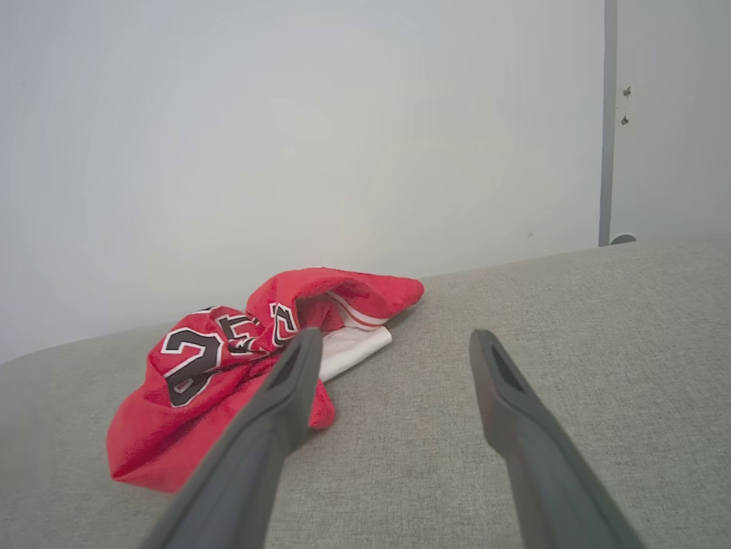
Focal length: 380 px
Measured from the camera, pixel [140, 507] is 25.0 cm away.
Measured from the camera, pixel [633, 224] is 58.7 cm away.
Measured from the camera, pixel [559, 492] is 6.2 cm away.
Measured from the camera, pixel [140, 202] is 62.4 cm away.
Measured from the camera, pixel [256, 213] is 60.5 cm away.
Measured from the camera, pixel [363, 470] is 22.5 cm away.
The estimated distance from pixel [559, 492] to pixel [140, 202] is 70.1 cm.
